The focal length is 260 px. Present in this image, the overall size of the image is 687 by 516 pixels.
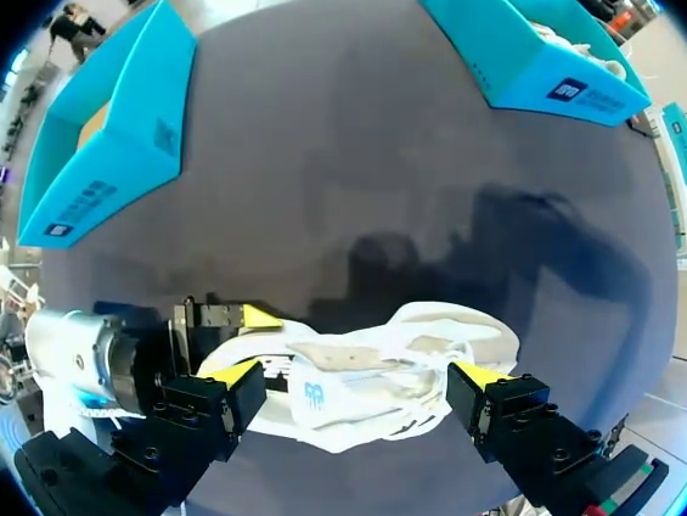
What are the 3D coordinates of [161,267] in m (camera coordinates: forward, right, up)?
(0.264, -0.231, -0.008)

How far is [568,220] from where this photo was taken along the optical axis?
0.792 ft

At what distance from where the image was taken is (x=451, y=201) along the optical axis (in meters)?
0.251

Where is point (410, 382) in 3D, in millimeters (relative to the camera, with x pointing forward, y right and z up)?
(164, 48, -90)

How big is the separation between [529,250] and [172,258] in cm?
42.9

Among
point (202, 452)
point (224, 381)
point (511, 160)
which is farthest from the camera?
point (511, 160)

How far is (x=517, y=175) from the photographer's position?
9.77 inches

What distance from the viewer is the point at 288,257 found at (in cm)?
25.6

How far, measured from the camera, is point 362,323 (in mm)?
250

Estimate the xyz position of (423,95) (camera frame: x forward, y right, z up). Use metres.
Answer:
(0.258, 0.095, 0.201)

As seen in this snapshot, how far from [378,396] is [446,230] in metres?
0.175

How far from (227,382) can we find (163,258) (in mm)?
263

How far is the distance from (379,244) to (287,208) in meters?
0.102

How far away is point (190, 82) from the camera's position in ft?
0.912

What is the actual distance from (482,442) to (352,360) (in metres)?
0.098

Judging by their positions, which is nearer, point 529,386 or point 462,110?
point 529,386

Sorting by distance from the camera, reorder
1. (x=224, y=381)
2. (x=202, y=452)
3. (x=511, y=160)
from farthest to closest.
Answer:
(x=511, y=160), (x=224, y=381), (x=202, y=452)

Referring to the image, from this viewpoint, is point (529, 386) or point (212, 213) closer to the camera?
point (529, 386)

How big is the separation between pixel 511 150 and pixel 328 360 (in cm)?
31.3

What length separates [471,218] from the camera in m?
0.249

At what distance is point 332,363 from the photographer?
14.5cm

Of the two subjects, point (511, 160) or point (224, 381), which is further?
point (511, 160)

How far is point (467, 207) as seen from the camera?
250mm
